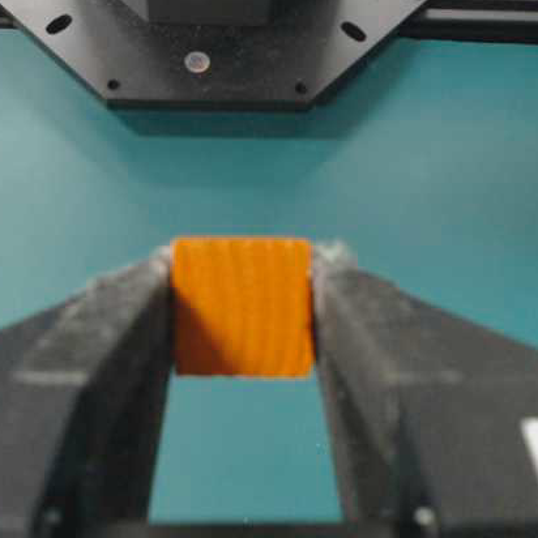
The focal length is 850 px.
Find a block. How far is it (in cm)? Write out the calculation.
Location: (242, 304)
Opposite edges: (242, 237), (242, 376)
Apparent span = 376 − 237 = 139 px
Actual span ≈ 2.4 cm
Distance = focal length × actual span / apparent span = 850 × 2.4 / 139 = 14.7 cm
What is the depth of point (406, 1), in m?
0.345
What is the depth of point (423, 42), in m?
0.371
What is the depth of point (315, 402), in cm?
29.1
